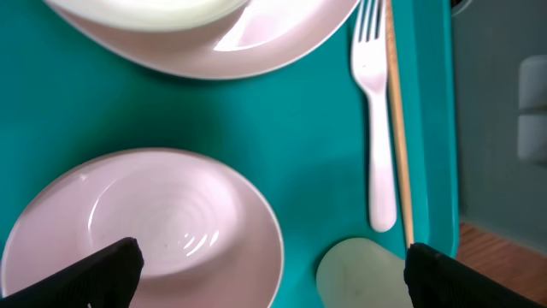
<question>Rejecting the object shown higher in the frame, which of the small white cup near (x=363, y=274) or the white fork near (x=380, y=128) would be chosen?</question>
<answer>the small white cup</answer>
<question>Suppose the robot wants the white bowl near (x=141, y=226) dead centre in its view. Should it rotate the camera left or right?</question>
<answer>left</answer>
<question>Suppose someone nudged the thin wooden stick near (x=397, y=128) closer to the gripper. In the camera's view, would it shift left or right?</question>
<answer>left</answer>
<question>Compared with the left side of the image, does the right side show more or less of the white fork near (x=380, y=128)?</question>
<answer>more</answer>
